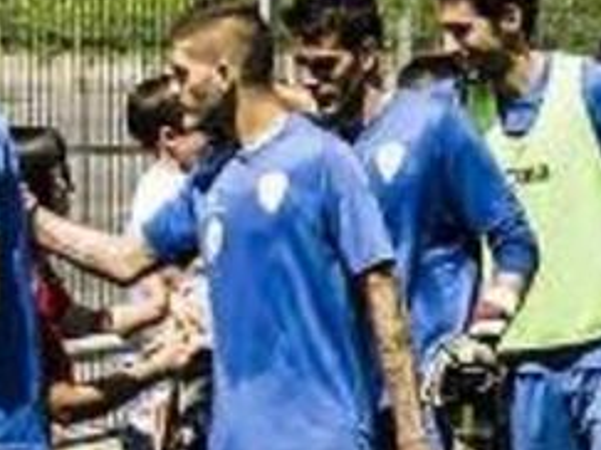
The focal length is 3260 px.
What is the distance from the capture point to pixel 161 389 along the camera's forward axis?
8.46m

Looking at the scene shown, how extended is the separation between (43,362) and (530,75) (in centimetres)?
195

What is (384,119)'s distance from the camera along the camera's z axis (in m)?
8.49

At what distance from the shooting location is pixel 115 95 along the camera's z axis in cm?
1450

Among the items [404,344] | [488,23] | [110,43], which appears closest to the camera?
[404,344]

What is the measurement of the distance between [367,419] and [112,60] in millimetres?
7186

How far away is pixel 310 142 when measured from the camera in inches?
292

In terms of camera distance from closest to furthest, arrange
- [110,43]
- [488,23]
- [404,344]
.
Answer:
[404,344] < [488,23] < [110,43]

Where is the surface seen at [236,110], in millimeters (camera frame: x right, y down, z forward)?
(-147, -263, 7464)

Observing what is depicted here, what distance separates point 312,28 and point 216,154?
26.3 inches

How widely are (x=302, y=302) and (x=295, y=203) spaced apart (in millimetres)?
224

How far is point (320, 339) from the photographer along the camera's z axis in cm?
737

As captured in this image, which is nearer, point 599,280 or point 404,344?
point 404,344

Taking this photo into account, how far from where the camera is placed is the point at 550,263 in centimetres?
883

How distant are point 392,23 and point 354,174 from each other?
842 centimetres

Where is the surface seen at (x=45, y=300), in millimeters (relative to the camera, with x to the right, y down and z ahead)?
(-650, 193, 8388)

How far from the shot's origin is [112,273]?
8.16m

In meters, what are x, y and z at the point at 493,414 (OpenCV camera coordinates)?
(0.54, 0.53, 9.04)

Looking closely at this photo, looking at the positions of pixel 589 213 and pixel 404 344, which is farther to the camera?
pixel 589 213

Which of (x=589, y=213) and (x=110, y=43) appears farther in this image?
(x=110, y=43)

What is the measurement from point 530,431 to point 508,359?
0.20 metres

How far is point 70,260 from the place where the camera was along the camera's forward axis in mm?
8289

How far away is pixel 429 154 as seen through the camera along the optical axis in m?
8.33
